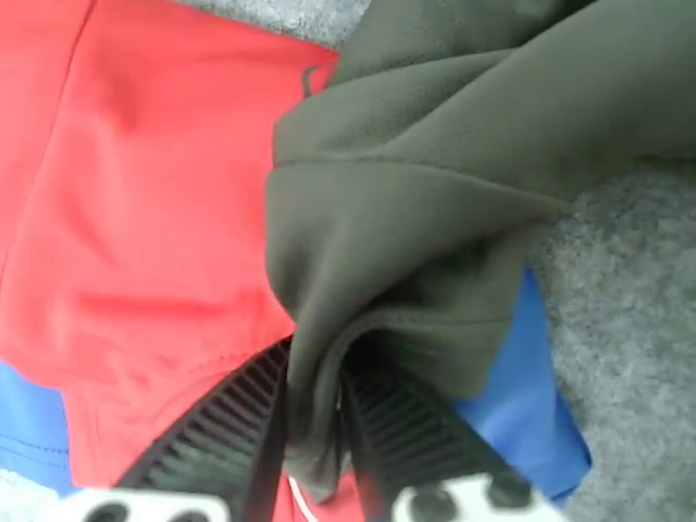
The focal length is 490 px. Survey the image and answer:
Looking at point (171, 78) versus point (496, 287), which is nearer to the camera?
point (496, 287)

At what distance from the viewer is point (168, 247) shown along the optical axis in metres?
0.130

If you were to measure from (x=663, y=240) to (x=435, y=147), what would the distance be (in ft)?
0.378

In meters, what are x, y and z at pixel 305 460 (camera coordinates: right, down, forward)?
(-0.011, 0.052, 0.128)

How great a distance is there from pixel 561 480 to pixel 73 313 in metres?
0.165

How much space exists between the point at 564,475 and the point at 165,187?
160mm

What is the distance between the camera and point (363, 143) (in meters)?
0.113

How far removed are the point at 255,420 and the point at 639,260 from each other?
0.485 feet

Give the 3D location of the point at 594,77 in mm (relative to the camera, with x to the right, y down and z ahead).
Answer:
(52, -39, 104)

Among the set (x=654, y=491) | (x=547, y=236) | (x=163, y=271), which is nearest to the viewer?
(x=163, y=271)

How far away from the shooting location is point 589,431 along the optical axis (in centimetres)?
19.0

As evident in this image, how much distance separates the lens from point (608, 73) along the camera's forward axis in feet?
0.340

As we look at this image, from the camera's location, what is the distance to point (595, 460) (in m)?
0.193

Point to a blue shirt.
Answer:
[534, 402]

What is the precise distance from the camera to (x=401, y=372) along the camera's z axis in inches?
4.48

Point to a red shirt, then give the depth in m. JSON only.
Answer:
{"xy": [141, 219], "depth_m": 0.132}

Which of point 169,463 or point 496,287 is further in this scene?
point 496,287

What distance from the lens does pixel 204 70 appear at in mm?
142

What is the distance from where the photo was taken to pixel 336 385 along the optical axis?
4.70 inches
